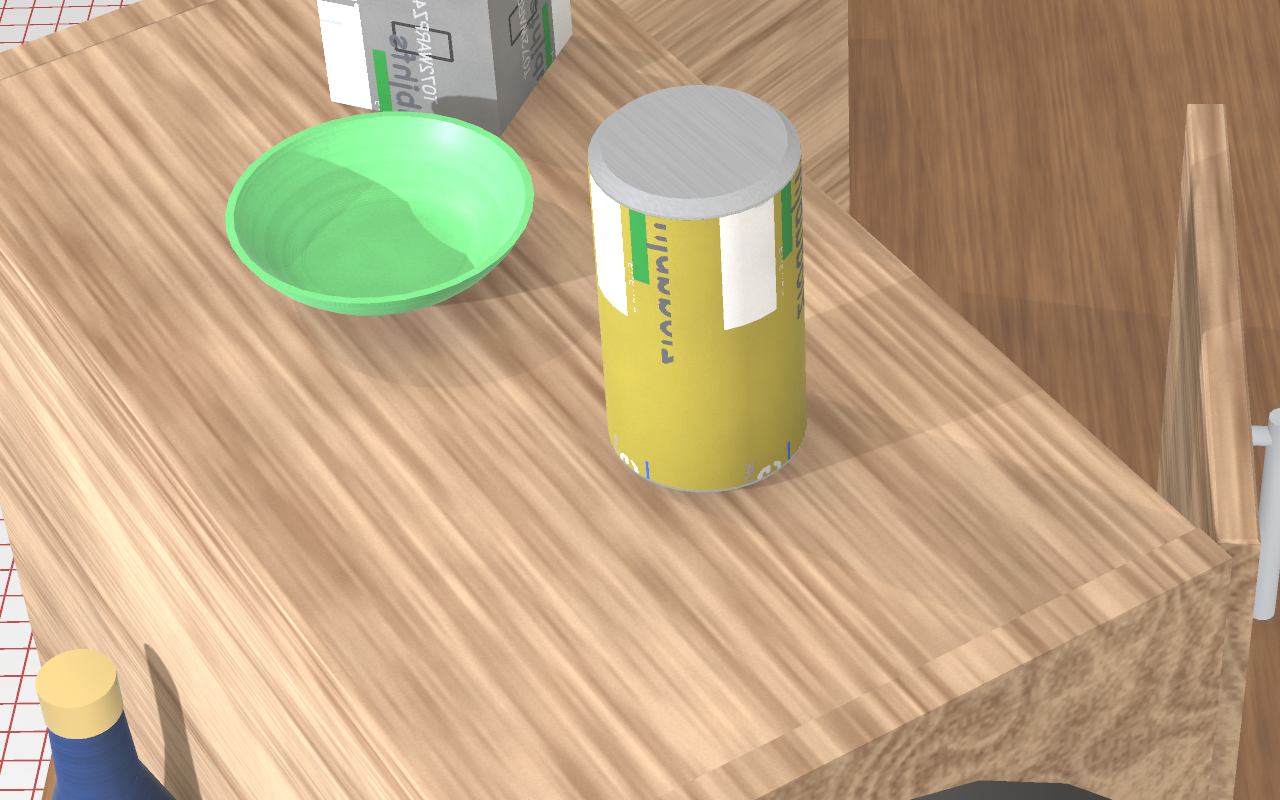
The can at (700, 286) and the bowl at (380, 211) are 21.2cm apart.
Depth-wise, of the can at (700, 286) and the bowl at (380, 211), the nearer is the can.
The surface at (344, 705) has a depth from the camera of 99.8cm.
